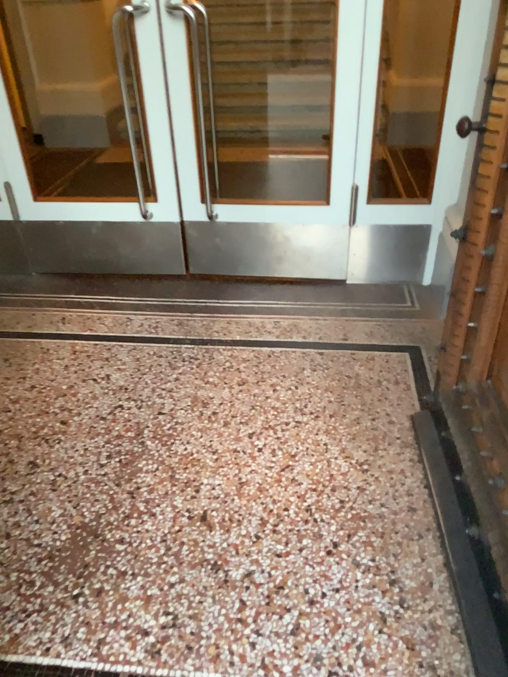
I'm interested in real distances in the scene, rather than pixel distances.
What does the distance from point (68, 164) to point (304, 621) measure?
4320mm

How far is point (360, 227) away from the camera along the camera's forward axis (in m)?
2.72

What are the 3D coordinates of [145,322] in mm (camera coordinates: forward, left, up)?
(2625, 505, 40)

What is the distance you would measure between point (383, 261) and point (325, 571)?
170 cm

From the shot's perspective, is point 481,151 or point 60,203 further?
point 60,203

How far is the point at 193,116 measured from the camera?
2.57 m

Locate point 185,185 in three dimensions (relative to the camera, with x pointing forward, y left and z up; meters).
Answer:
(2.73, 0.33, 0.71)

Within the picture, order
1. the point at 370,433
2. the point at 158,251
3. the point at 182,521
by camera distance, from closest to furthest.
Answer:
the point at 182,521 → the point at 370,433 → the point at 158,251

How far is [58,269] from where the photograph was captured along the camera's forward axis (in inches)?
120

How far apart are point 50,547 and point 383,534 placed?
0.97m

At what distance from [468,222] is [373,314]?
116 centimetres

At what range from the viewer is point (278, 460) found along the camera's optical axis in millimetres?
1881

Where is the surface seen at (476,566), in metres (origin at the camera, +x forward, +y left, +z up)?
(1.44, -0.58, -0.60)

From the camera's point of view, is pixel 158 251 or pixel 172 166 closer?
pixel 172 166

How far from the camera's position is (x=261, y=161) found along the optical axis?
4598 millimetres

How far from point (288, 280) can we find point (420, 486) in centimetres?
142

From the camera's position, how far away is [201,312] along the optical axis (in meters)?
2.69

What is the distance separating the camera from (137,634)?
1405 mm

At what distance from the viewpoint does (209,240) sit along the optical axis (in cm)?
288

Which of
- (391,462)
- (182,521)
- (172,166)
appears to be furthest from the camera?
(172,166)

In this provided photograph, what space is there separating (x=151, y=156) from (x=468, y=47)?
1.46m

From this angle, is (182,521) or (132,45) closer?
(182,521)

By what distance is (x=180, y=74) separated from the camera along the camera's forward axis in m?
2.44
